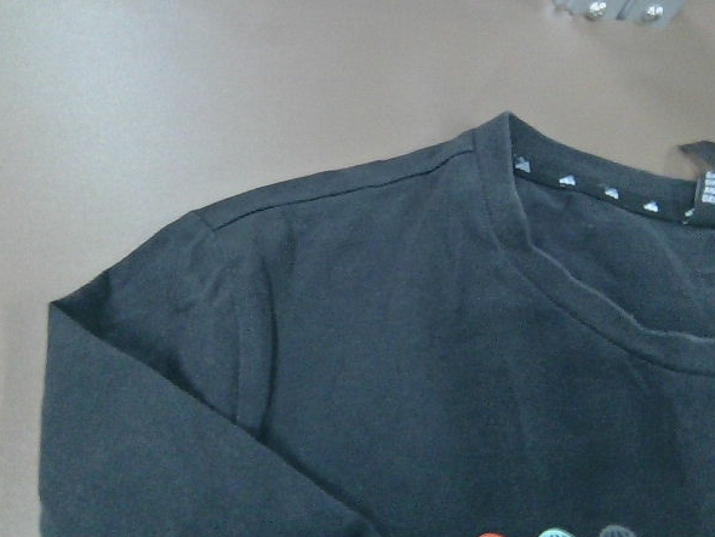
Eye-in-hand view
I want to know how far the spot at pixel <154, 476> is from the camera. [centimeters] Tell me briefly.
Roughly 18.7cm from the viewpoint.
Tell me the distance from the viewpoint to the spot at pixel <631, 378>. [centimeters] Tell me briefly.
22.2cm or so.
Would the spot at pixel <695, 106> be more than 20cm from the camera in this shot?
yes
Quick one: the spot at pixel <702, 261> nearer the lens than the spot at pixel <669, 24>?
yes
